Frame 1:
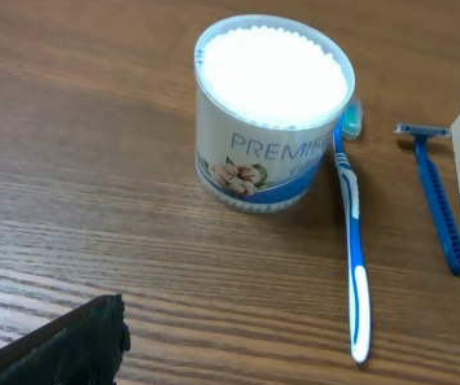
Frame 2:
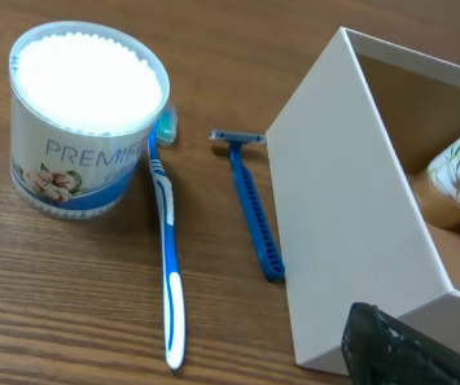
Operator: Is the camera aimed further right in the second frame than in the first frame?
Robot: Yes
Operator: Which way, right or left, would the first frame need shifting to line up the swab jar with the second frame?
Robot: Left
